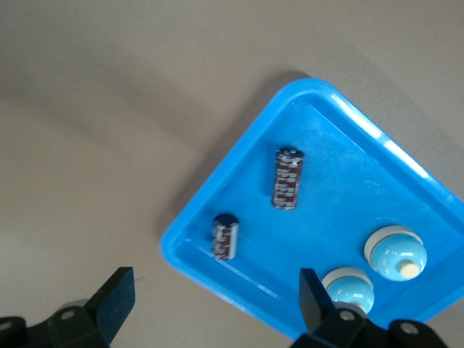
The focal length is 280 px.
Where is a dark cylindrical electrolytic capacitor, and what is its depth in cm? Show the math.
Position in the image: (288, 159)
Edges: (284, 209), (290, 148)
Apparent size = sqrt((290 - 284)^2 + (209 - 148)^2) = 61 px
Real size: about 6.4 cm
Depth = focal length * real size / apparent size = 280 * 6.4 / 61 = 29.4 cm
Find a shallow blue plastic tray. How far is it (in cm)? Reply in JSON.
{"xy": [361, 185], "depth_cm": 31.4}
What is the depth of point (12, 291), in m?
0.396
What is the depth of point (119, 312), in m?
0.133
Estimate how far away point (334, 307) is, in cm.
11.4
